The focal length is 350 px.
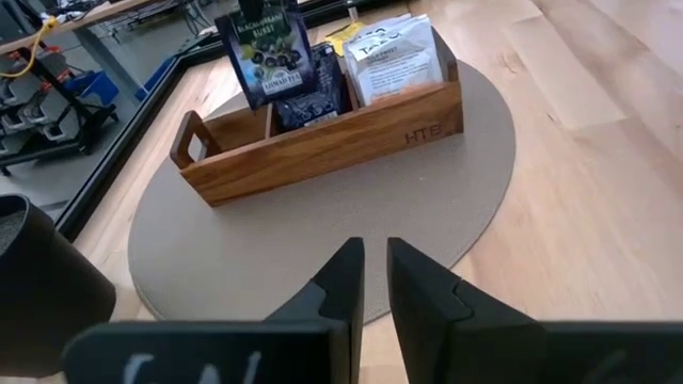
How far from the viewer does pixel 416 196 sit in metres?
0.261

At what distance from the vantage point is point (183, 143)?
0.300 m

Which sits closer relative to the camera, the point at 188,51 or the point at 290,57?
the point at 290,57

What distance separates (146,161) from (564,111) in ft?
1.470

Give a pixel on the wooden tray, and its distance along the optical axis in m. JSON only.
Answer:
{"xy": [319, 139], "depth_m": 0.282}

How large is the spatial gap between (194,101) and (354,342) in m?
0.507

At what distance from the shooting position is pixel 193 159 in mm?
328

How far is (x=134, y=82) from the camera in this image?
8.236 ft

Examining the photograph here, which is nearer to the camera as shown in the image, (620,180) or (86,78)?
(620,180)

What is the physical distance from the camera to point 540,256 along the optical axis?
20.4 cm

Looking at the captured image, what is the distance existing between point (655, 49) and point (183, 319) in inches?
17.19

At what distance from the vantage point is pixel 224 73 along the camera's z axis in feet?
1.751

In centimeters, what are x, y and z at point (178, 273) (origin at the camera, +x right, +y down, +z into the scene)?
(-13.6, 6.4, 28.2)

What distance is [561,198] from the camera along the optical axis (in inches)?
8.81

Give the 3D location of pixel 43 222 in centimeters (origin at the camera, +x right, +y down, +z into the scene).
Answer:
(-20.9, 1.9, 23.7)

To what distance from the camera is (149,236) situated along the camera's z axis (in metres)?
0.325

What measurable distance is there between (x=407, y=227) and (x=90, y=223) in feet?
1.134
